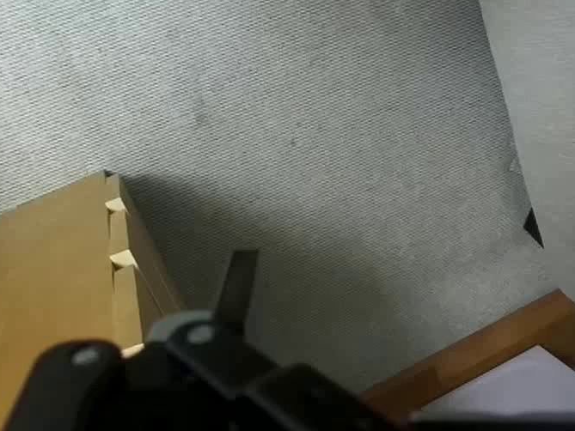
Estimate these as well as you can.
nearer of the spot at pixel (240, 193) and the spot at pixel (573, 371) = The spot at pixel (240, 193)
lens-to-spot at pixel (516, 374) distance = 1.44 m
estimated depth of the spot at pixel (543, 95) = 1.07 m
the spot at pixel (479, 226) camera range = 1.37 m
